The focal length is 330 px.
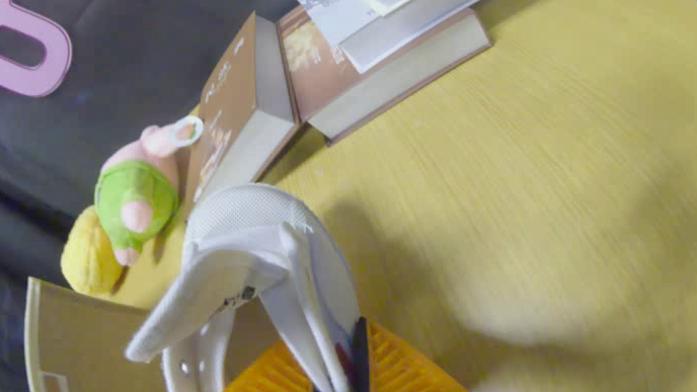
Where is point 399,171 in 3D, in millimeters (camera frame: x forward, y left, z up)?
(232, -36, 20)

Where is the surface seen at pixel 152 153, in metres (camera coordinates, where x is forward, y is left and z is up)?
(0.390, 0.263, 0.066)

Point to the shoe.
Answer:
(266, 267)

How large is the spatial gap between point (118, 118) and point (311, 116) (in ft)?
2.427

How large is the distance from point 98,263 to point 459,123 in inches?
22.63

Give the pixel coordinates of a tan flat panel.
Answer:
(83, 389)

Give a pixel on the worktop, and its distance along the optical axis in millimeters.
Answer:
(582, 206), 147 millimeters

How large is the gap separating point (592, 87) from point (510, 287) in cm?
15.6

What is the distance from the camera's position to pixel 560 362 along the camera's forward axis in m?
0.119

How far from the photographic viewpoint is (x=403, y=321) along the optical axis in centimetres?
18.2

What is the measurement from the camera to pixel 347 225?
240mm

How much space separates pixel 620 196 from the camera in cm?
13.4

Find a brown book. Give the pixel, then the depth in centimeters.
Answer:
[240,114], 26.3 centimeters

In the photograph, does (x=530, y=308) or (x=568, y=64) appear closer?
(x=530, y=308)

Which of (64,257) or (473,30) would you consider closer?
(473,30)

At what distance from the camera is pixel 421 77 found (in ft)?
0.795

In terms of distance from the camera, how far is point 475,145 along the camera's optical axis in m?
0.203

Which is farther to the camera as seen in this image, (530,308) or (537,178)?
(537,178)

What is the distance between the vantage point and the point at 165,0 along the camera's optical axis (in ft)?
1.633

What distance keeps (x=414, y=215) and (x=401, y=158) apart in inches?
2.06

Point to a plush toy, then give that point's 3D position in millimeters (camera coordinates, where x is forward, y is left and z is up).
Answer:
(136, 196), at (341, 253, 0)

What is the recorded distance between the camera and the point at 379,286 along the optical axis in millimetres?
203
